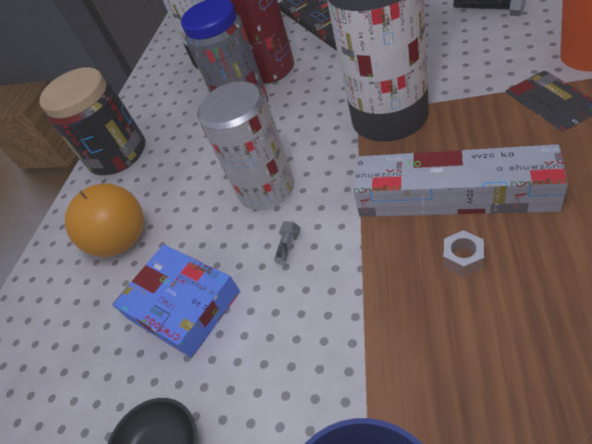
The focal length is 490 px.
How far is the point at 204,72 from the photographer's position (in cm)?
57.3

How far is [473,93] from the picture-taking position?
559 millimetres

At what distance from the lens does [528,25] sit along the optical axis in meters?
0.610

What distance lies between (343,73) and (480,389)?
12.79 inches

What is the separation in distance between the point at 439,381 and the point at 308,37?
1.729ft

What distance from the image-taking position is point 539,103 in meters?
0.522

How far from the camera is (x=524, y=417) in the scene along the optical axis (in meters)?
0.343

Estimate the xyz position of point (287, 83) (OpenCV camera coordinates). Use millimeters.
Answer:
(-12, -185, 658)

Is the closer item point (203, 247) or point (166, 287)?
point (166, 287)

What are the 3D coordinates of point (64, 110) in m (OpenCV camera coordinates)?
(-0.257, -0.124, 0.546)

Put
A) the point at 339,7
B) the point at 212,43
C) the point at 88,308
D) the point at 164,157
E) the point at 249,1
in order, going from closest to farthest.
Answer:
1. the point at 339,7
2. the point at 88,308
3. the point at 212,43
4. the point at 249,1
5. the point at 164,157

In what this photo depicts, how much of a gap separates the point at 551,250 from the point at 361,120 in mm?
232

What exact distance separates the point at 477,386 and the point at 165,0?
0.596m

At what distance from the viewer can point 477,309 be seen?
1.310ft

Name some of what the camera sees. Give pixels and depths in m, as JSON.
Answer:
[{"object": "card", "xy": [553, 100], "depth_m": 0.519}, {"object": "bolt", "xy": [286, 240], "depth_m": 0.474}, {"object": "nut", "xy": [465, 243], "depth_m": 0.430}, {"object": "box", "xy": [462, 182], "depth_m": 0.433}]

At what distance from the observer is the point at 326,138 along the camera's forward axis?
22.55 inches

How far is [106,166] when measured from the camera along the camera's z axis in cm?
60.9

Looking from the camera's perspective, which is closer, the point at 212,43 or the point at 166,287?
the point at 166,287
